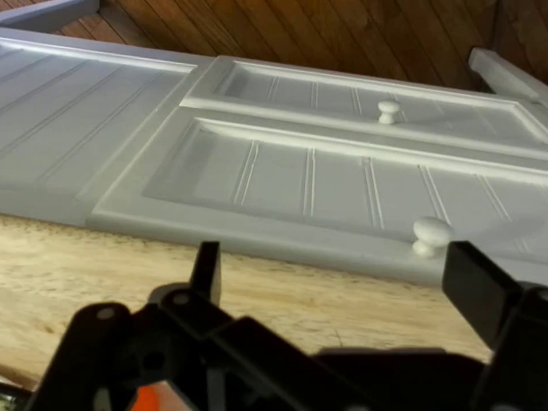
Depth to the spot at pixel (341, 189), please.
around 36.5 centimetres
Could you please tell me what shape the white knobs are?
Rounded, like small mushrooms
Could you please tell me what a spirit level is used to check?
Whether a surface is level
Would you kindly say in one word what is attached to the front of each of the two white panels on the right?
Knob
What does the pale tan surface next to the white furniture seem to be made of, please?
Light-coloured wood
